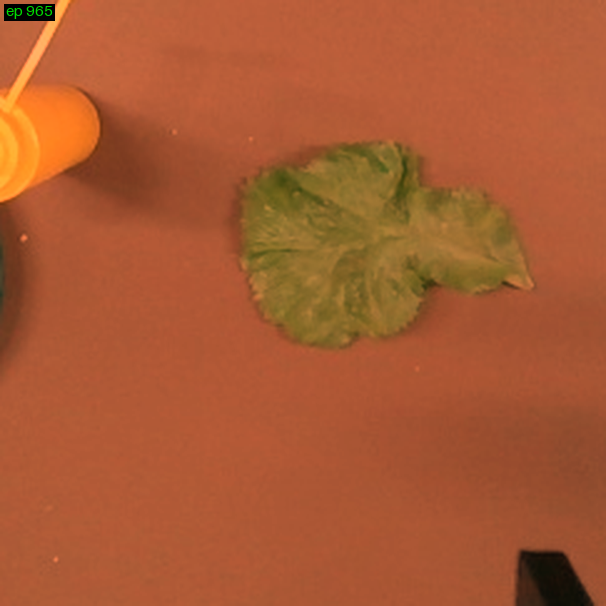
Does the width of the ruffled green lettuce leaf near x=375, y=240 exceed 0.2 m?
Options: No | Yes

No

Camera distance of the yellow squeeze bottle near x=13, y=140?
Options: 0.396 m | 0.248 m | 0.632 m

0.396 m

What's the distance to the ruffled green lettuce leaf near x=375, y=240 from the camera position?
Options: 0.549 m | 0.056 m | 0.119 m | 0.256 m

0.549 m

